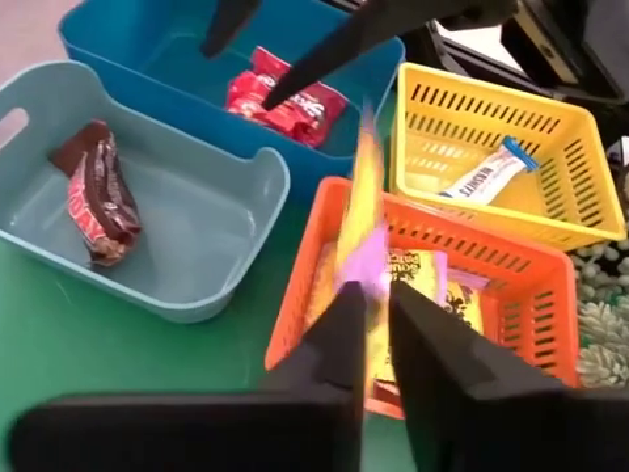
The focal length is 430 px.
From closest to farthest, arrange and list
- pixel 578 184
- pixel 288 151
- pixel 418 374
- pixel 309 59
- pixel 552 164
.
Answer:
pixel 418 374
pixel 309 59
pixel 288 151
pixel 578 184
pixel 552 164

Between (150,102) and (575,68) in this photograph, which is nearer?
(575,68)

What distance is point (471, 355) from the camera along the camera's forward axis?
0.217ft

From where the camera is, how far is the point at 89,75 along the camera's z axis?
0.241m

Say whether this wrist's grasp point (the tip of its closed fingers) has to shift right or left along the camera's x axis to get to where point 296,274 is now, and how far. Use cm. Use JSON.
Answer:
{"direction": "left", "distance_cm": 2.2}

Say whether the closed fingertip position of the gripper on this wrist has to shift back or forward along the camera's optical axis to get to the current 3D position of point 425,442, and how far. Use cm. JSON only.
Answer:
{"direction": "back", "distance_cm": 3.0}

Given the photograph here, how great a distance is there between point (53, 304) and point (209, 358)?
0.089 m

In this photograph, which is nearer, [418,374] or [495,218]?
[418,374]

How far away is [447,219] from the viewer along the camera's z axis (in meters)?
0.236

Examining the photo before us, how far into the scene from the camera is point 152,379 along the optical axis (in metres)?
0.225

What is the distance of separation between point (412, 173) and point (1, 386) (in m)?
0.279

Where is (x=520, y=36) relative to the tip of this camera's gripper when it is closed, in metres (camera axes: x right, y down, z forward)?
(0.066, -0.095, 0.051)

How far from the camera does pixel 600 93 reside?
5.23 inches

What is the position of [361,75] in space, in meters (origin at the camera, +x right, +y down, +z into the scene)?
(0.036, -0.125, 0.328)

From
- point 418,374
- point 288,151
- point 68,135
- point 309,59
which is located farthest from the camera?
point 68,135

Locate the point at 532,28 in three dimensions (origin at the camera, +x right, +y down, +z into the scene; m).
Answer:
(0.074, -0.070, 0.140)

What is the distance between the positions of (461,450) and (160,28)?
34.8 cm

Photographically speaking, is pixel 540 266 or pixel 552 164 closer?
pixel 540 266

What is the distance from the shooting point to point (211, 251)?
259 mm

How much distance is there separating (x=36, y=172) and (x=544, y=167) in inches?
14.05

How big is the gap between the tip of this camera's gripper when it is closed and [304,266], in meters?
0.103

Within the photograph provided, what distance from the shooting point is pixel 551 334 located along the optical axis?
22.7 centimetres

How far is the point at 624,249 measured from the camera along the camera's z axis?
266 millimetres

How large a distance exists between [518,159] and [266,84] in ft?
0.646

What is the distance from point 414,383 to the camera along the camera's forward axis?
8.3cm

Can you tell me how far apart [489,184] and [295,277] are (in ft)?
0.584

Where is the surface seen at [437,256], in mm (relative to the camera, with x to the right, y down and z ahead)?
(73, 12, 252)
